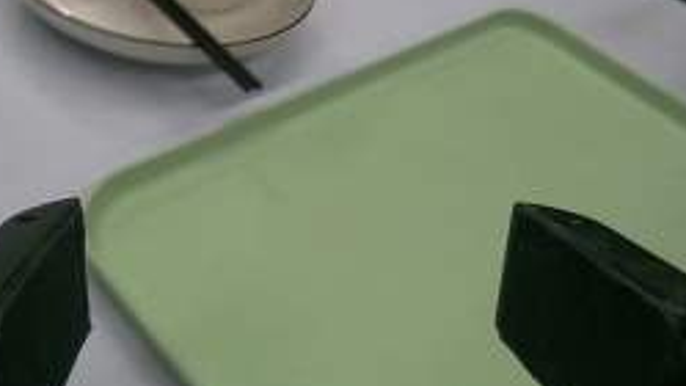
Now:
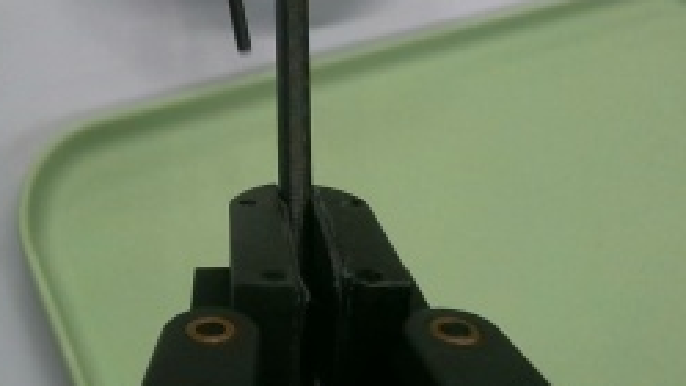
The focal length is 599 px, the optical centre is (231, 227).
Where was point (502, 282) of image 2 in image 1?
[464, 224]
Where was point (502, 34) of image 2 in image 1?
[396, 69]
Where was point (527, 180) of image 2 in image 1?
[454, 155]
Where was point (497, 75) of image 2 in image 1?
[403, 95]
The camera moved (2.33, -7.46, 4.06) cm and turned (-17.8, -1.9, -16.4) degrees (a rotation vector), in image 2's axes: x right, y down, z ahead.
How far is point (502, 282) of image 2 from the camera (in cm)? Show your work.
Match in image 1: (464, 224)
Lens distortion: small
Corrected for the turn = (464, 224) rotated by (17.8, 1.9, 16.4) degrees = (514, 107)
Parallax in y = 107 - 282 = -175 px
Pixels from centre = 107 - 227 = -120 px
Depth = (focal length · move down - pixels from centre · move ahead) / parallax = (599 · (-7.46) - (-120) · 4.06) / (-175) = (-4468.54 - (-487.2)) / (-175) = -3981.34 / (-175) = 22.8 cm
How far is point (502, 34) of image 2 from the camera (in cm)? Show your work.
Match in image 1: (396, 69)
Lens distortion: small
Corrected for the turn = (396, 69) rotated by (17.8, 1.9, 16.4) degrees = (513, -88)
Parallax in y = -88 - 34 = -122 px
Pixels from centre = -88 - 227 = -315 px
Depth = (focal length · move down - pixels from centre · move ahead) / parallax = (599 · (-7.46) - (-315) · 4.06) / (-122) = (-4468.54 - (-1278.9)) / (-122) = -3189.64 / (-122) = 26.1 cm
